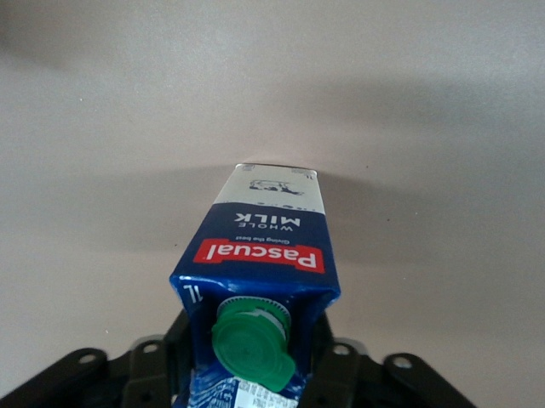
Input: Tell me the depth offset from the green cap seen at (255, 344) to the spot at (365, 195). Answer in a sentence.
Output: Compared with the green cap seen at (255, 344), the spot at (365, 195) is farther from the lens by 18.9 cm.
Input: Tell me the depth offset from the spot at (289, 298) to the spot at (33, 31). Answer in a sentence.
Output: Compared with the spot at (289, 298), the spot at (33, 31) is farther from the lens by 14.6 cm.
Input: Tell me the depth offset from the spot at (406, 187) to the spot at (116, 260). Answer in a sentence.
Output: Compared with the spot at (406, 187), the spot at (116, 260) is farther from the lens by 4.6 cm.
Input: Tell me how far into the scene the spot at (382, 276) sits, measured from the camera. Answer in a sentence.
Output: The spot at (382, 276) appears at a camera distance of 33.8 cm.
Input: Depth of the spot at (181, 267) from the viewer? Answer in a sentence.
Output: From where the picture was taken, the spot at (181, 267) is about 13.1 cm away.
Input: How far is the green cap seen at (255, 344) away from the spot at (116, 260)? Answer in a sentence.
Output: From the green cap seen at (255, 344) to the spot at (116, 260) it is 28.1 cm.
